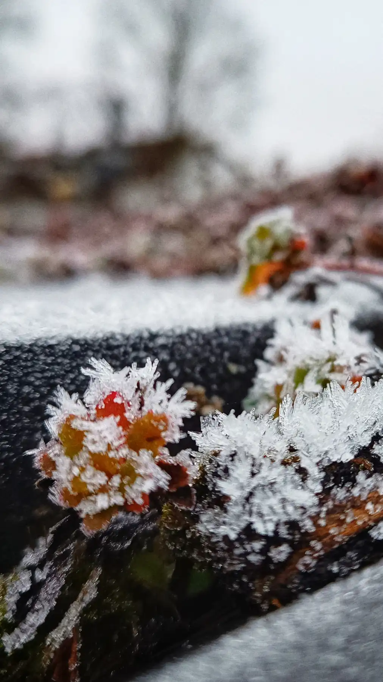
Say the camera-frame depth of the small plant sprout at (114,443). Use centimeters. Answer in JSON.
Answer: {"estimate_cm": 9.9}
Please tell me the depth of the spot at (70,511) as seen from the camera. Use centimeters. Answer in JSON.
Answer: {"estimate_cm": 10.1}
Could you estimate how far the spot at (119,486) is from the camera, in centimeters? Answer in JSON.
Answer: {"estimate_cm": 9.9}
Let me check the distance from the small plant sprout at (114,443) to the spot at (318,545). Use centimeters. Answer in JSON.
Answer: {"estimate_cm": 4.6}
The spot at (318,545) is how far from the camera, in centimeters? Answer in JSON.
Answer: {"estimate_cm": 11.3}
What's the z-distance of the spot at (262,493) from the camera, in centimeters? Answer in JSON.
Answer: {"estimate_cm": 10.6}
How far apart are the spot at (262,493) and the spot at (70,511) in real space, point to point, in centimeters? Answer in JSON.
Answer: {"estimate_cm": 3.4}
